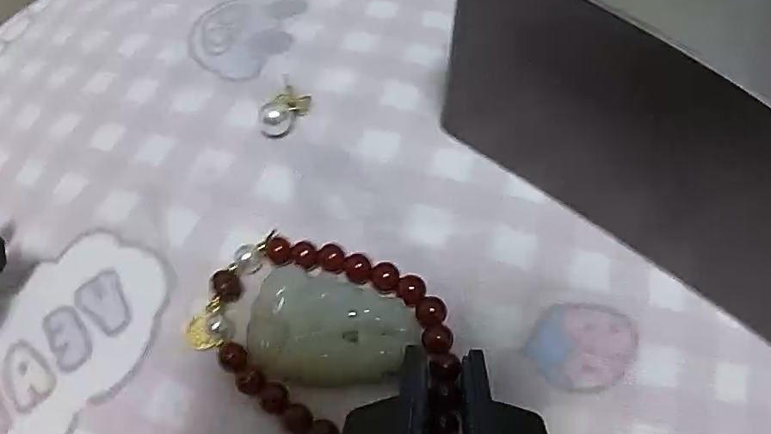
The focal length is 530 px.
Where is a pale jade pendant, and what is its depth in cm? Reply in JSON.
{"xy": [318, 331], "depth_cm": 12.5}
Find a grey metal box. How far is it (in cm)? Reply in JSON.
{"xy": [634, 62], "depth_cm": 11.1}
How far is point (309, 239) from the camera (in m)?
0.147
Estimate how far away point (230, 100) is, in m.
0.174
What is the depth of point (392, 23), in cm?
20.2
